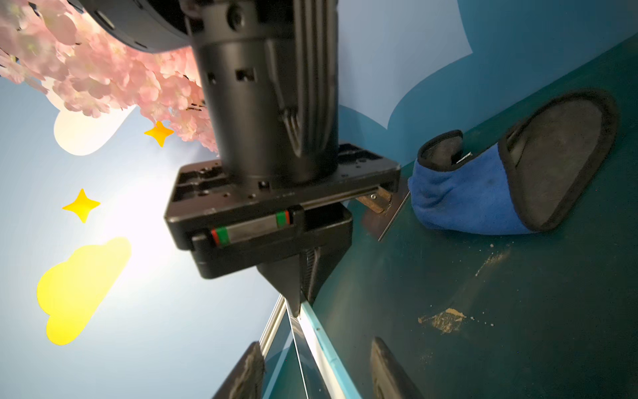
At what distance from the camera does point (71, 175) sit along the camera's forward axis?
1.696 ft

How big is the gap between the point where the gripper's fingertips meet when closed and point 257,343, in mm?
25

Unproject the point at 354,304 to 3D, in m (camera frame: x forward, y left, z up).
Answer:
(0.436, -0.076, -0.162)

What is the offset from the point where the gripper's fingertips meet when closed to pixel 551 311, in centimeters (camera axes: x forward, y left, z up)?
(8.7, -19.4, -2.2)

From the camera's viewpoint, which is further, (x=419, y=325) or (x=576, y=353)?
(x=419, y=325)

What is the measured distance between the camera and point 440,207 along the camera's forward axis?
30.0 centimetres

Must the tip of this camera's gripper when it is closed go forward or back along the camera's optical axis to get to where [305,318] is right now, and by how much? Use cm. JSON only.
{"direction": "forward", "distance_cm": 3.0}

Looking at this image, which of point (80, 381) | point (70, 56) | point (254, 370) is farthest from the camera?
point (80, 381)

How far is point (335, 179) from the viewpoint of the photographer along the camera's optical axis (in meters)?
0.089

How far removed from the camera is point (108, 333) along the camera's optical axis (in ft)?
1.681

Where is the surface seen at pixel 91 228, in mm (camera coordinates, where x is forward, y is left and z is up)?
(519, 524, -25)

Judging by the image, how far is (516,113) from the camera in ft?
1.012

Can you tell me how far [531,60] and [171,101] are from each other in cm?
50.2

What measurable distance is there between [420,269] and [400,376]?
0.290m

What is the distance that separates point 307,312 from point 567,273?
22.3cm

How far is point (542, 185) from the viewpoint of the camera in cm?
22.7

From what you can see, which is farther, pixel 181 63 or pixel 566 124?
pixel 181 63

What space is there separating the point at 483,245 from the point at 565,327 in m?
0.102

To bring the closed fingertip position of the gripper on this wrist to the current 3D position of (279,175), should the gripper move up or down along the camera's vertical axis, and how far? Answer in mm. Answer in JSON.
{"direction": "up", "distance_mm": 65}

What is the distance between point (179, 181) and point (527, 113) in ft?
1.325

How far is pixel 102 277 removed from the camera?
51.8 centimetres

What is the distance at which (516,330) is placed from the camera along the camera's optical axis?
0.197 metres

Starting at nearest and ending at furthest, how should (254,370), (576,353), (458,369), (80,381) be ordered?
(254,370) < (576,353) < (458,369) < (80,381)

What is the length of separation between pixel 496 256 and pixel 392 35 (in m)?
0.332

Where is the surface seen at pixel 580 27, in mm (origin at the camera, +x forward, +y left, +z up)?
(251, -296, 199)

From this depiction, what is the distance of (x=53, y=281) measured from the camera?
1.613 ft

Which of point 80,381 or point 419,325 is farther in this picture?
point 80,381
